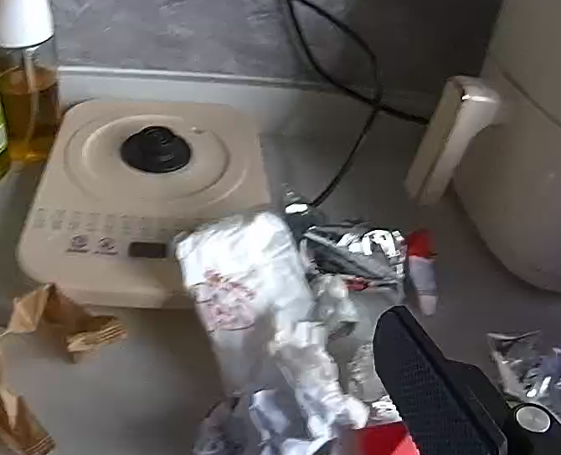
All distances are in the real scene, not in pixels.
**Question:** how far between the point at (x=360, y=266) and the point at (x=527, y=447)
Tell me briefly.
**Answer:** Roughly 24.6cm.

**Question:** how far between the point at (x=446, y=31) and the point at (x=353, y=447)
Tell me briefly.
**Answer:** Roughly 38.6cm.

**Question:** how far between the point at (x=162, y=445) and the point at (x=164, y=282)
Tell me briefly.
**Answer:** Roughly 9.8cm.

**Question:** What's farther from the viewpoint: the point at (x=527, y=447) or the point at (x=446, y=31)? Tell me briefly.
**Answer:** the point at (x=446, y=31)

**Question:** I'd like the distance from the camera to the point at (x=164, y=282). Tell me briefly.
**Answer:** About 30.3cm.

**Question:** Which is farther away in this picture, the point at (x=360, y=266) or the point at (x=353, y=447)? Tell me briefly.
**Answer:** Farther: the point at (x=360, y=266)

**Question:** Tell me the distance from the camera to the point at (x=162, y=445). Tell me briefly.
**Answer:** The camera is 25.4cm from the point at (x=162, y=445).

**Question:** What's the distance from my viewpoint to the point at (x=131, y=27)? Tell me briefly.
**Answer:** It's roughly 41.7cm from the lens.

